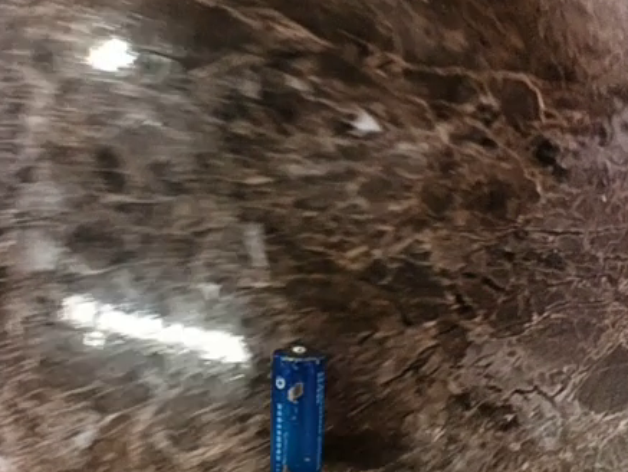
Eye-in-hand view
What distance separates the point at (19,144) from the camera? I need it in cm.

Close to 9.6 cm.

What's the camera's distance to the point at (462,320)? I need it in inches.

Maybe 3.7 in.

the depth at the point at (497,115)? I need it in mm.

85 mm or so.

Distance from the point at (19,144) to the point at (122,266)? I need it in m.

Straight line: 0.037 m.

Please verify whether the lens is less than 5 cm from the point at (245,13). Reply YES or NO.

NO.

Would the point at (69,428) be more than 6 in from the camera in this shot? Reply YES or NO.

NO.

